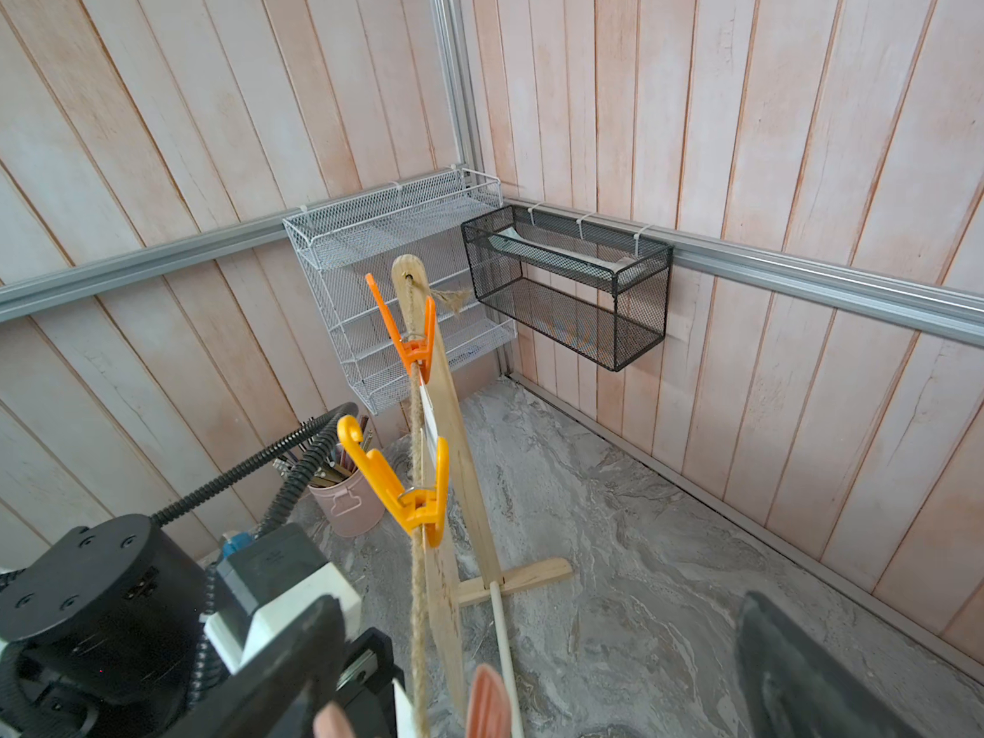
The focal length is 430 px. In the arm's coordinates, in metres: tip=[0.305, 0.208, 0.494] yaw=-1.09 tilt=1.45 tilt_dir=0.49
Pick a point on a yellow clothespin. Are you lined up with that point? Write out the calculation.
Yellow clothespin: at (417, 517)
Spot straight below the gripper: below the picture
Error right in the picture: about -0.064 m
Error up in the picture: about 0.075 m
Picture right, in the arm's axes = (cos(yaw), sin(yaw)) = (cos(-1.09), sin(-1.09)) = (0.462, -0.887)
Picture up, in the arm's axes = (-sin(yaw), cos(yaw)) = (0.887, 0.462)
Move = error right * picture right + error up * picture up = -0.064 * (0.462, -0.887) + 0.075 * (0.887, 0.462) = (0.037, 0.091) m
Goal = tip + move = (0.305, 0.208) + (0.037, 0.091) = (0.342, 0.299) m
Length of the move = sqrt(0.037^2 + 0.091^2) = 0.098 m
Lined up (within 0.02 m)? 0.098 >= 0.02, so no
